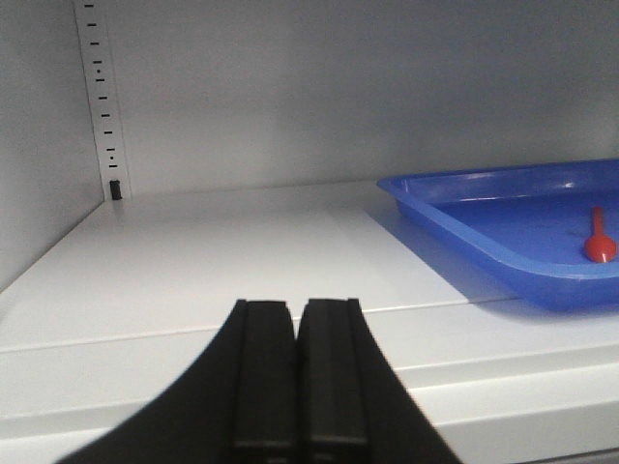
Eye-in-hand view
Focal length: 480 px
[INFO] pixel (285,43) camera distance (metres): 0.568
[INFO] closest to lens, pixel (353,338) or pixel (426,341): pixel (353,338)
[INFO] closest to lens, pixel (132,314) or pixel (96,445): pixel (96,445)
[INFO] pixel (401,370) distance from viewpoint (metres): 0.216
[INFO] distance camera to pixel (398,230) (metres): 0.411
